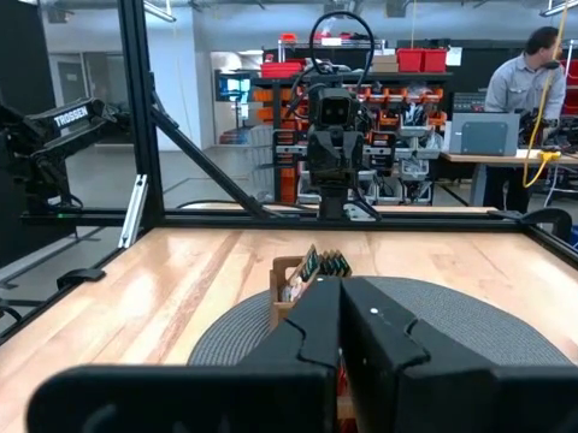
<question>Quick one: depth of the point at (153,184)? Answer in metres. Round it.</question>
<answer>Roughly 0.76 metres.</answer>
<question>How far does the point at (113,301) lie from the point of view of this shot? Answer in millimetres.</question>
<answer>Looks like 503 millimetres.</answer>
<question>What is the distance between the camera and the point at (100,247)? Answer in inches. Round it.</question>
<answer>The depth is 113 inches.</answer>
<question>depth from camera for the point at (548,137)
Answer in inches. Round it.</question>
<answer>Estimated at 84 inches.</answer>
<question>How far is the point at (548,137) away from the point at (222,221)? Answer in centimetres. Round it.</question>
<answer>approx 211 centimetres</answer>
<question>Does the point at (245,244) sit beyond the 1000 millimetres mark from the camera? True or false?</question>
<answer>false</answer>
